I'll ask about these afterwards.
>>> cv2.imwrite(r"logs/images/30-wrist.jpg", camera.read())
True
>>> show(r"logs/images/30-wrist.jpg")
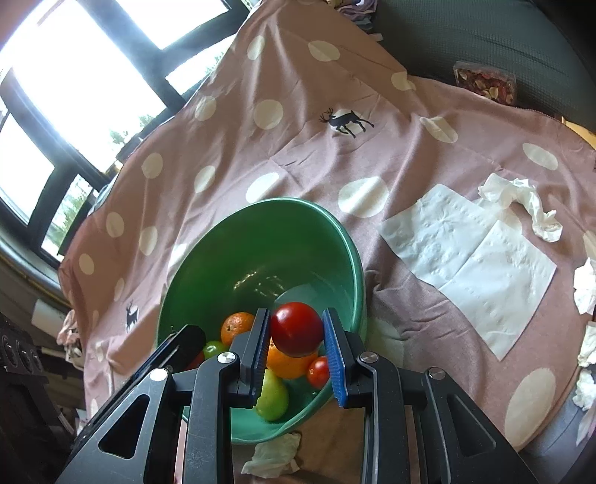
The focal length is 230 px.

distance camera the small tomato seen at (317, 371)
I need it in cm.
Somewhere near 15.0 centimeters.

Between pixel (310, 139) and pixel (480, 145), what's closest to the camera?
Pixel (480, 145) is closer.

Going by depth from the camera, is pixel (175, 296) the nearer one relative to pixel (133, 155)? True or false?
true

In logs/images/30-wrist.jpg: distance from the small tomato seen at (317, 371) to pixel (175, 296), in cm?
Looks like 16.6 centimeters.

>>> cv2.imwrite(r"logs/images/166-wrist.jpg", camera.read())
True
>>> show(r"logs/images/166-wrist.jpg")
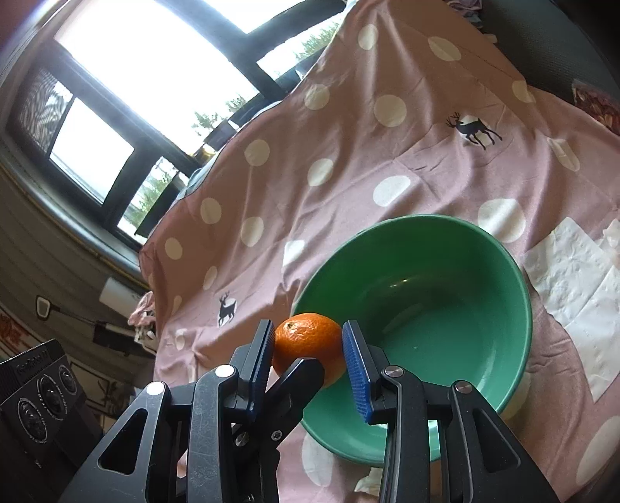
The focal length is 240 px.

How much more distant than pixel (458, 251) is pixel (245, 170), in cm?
Looks like 35.5 centimeters.

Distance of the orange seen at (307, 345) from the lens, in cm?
Around 11.5 centimeters.

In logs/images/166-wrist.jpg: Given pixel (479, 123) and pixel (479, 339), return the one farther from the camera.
Pixel (479, 123), by depth.

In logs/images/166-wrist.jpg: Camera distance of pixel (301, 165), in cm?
It's 48.7 centimeters away.

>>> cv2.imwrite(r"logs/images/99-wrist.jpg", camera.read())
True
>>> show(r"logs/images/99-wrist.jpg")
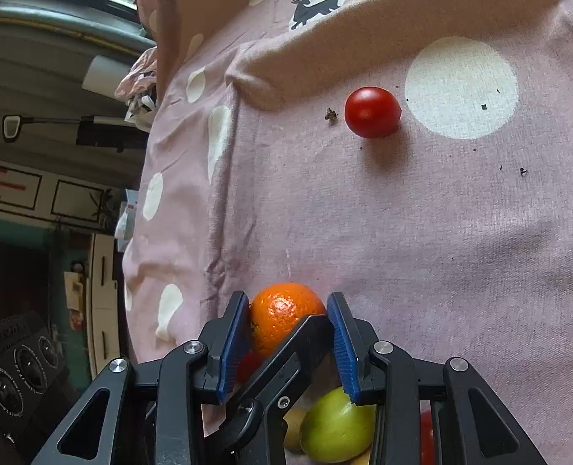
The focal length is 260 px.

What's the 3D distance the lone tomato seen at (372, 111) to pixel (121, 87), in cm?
The distance is about 67.6 centimeters.

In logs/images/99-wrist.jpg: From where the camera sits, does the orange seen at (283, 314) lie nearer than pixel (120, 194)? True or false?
true

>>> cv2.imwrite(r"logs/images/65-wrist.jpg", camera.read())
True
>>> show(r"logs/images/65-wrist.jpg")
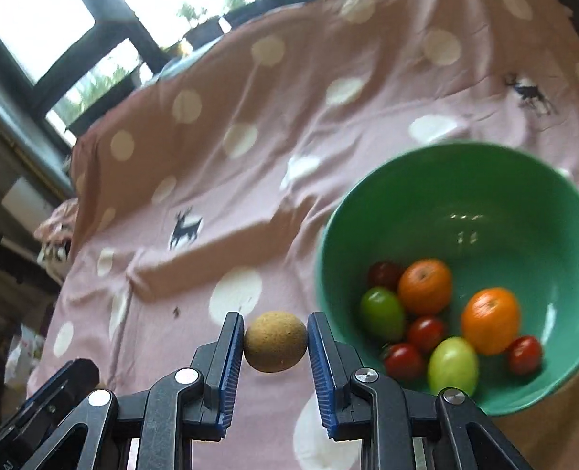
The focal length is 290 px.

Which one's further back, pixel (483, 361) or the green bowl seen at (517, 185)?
It's the green bowl seen at (517, 185).

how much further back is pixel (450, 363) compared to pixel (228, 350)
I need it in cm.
It's 6.2 centimeters deeper.

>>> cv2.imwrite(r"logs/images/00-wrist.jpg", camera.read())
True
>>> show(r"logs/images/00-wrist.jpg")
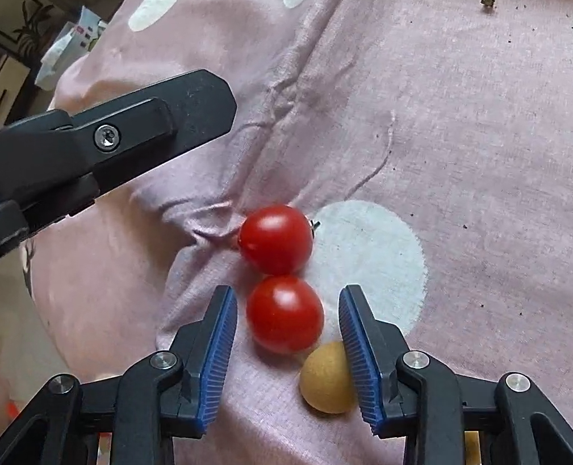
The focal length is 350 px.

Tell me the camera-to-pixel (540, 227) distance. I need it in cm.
The camera is 10.6 centimeters from pixel (540, 227).

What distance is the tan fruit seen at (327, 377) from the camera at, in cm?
I'd say 10.7 centimeters.

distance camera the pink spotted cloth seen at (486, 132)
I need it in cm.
That's 12.4 centimeters.

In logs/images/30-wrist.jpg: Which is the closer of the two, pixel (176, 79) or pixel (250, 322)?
I'd say pixel (250, 322).

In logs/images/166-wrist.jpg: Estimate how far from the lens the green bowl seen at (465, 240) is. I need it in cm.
The depth is 16.3 centimeters.

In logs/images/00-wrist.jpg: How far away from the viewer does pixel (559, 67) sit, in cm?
I'd say 11.1 centimeters.

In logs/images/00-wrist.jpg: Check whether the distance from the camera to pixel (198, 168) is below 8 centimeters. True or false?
false

